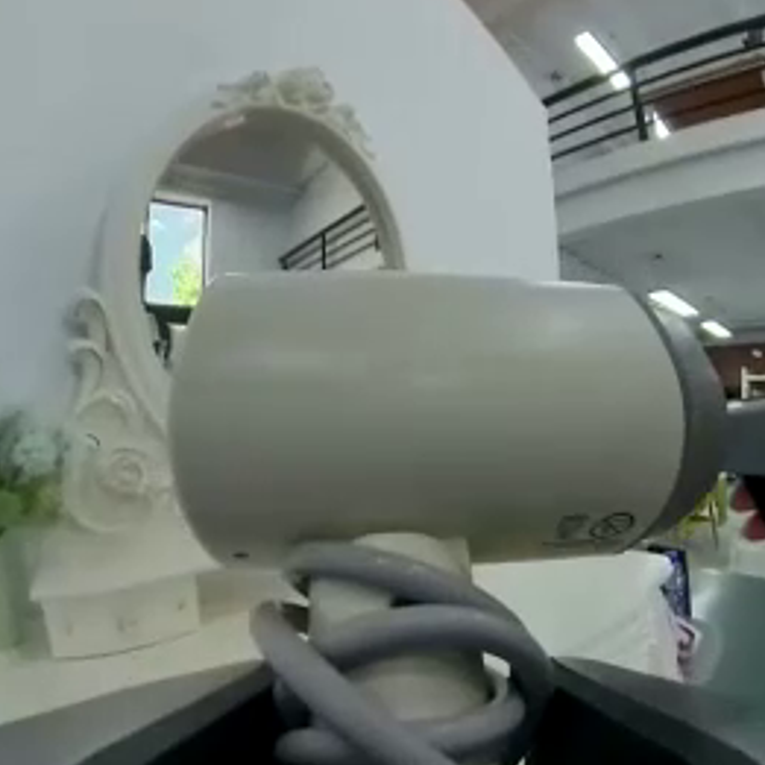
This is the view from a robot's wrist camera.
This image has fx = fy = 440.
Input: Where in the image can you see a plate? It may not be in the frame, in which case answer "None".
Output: None
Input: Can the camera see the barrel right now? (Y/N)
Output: Y.
